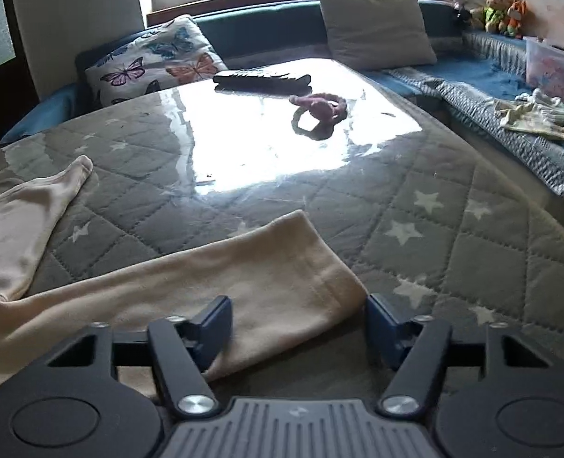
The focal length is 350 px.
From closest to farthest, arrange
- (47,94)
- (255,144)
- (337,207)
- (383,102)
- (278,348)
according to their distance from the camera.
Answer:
(278,348), (337,207), (255,144), (383,102), (47,94)

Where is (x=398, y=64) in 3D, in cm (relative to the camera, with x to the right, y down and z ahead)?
(60.5, -86.0, 161.3)

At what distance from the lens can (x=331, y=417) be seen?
55 mm

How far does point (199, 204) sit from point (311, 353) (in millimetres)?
153

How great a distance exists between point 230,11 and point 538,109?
5.237 ft

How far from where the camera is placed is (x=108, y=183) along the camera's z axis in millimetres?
315

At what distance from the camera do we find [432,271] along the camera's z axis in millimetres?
183

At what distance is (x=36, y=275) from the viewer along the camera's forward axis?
0.219 meters

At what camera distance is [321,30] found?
166.0cm

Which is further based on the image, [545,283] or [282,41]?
[282,41]

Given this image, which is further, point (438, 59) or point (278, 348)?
point (438, 59)

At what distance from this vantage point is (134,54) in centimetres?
138.8

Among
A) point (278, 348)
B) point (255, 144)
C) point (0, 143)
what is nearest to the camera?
point (278, 348)

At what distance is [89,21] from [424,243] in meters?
2.089

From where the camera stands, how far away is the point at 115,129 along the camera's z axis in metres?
0.437

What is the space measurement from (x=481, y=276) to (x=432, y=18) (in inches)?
82.00

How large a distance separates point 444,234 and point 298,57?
1.777 metres

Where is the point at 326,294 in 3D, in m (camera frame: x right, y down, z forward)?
(0.022, 0.033, 0.171)

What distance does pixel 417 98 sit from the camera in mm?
1317

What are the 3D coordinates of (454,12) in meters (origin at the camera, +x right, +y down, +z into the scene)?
(1.039, -1.321, 1.635)

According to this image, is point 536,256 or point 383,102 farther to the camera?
point 383,102

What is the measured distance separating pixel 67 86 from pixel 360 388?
201.2cm

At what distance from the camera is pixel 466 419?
4.9cm
